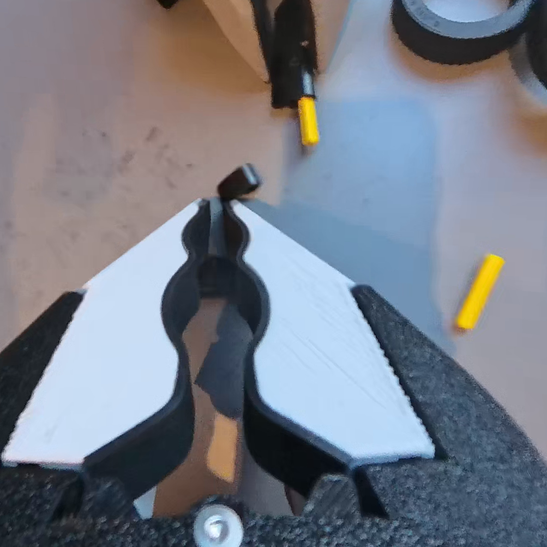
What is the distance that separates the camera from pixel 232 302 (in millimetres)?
151

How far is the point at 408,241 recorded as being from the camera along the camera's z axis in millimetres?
145

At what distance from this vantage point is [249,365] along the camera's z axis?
8.0 centimetres

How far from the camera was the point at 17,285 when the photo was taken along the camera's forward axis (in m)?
0.161

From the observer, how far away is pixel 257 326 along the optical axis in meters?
0.102

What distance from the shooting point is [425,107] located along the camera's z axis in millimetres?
148

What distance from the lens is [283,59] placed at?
0.482ft
